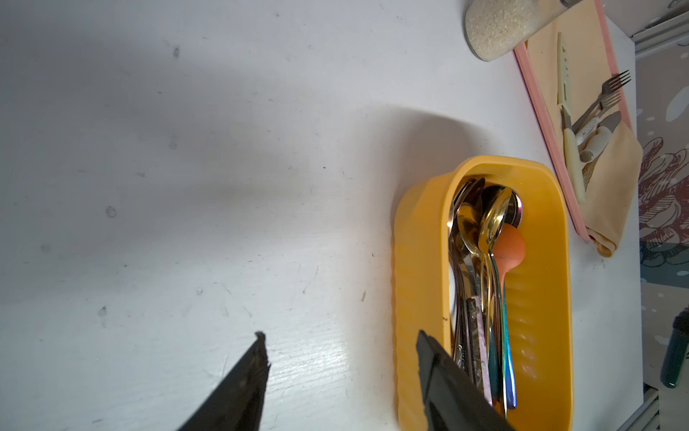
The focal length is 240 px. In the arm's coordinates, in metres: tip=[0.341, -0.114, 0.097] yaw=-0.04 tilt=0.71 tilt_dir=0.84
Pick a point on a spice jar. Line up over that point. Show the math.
Spice jar: at (501, 23)
Going straight down, the gripper lands at: (286, 295)
Offset right in the image ≈ 0.194 m
Offset up in the image ≈ 0.226 m
Image right, in the arm's axes = (cos(yaw), sin(yaw)) = (cos(-0.04), sin(-0.04)) = (0.999, -0.040)
Image up, in the arm's axes = (-sin(yaw), cos(yaw)) = (0.040, 0.999)
Move = offset right · image right + offset up · image up = 0.194 · (0.999, -0.040) + 0.226 · (0.040, 0.999) = (0.203, 0.218) m
New position = tip + move = (0.341, -0.114) + (0.203, 0.218) = (0.544, 0.104) m
Distance to move = √(0.203² + 0.218²) = 0.298 m
Lined up to begin with (within 0.02 m)? 0.298 ≥ 0.02, so no
